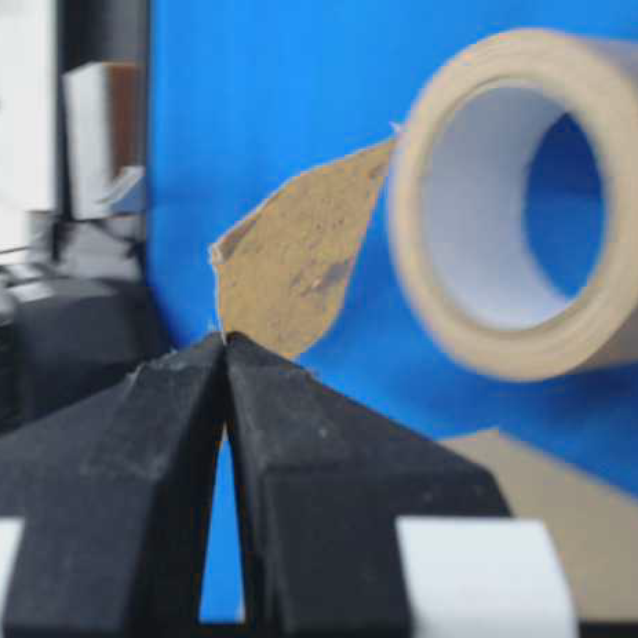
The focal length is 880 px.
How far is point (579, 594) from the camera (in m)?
0.21
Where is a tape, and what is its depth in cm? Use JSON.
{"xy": [477, 288], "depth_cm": 26.8}
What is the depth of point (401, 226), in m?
0.28
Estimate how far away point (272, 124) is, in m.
0.42
